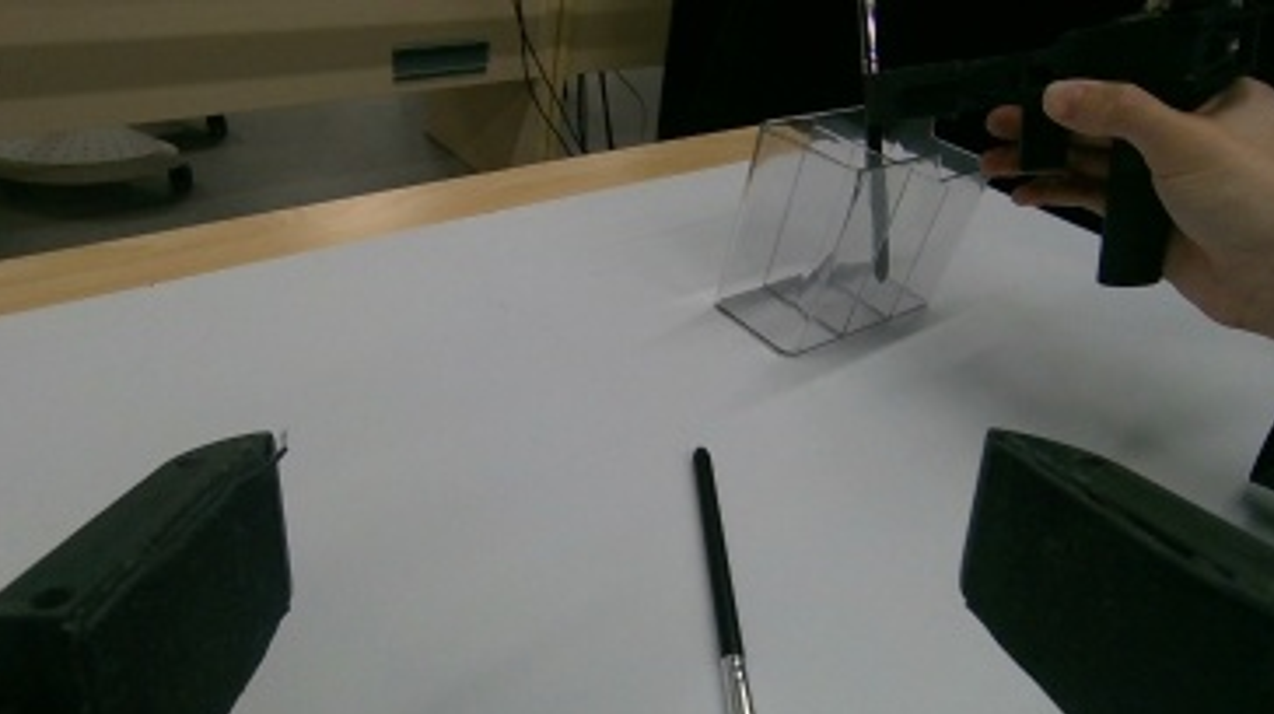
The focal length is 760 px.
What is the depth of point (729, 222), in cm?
50.6
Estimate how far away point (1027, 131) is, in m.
0.342
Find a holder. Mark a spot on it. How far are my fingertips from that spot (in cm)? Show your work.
Where the fingertips would meet: pixel (611, 470), depth ≈ 11.4 cm
Holder: pixel (859, 211), depth ≈ 34.3 cm
Forward = object depth − fingertip depth = 34.3 − 11.4 = 22.9 cm
Right of the fingertips ≈ 13.2 cm
Down from the fingertips ≈ -10.2 cm
Straight-line distance = √(forward² + right² + down²) = √(22.9² + 13.2² + (-10.2)²) = 28.3 cm
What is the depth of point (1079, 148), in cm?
34.6
